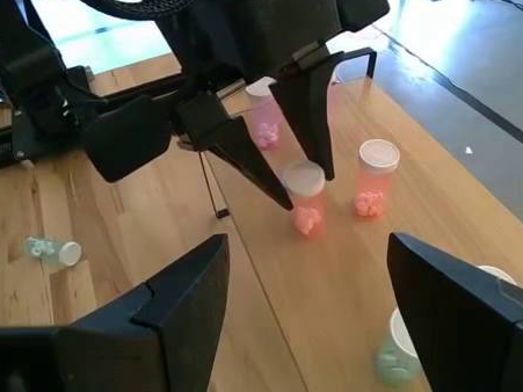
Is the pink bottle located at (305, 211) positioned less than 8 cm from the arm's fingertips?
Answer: no
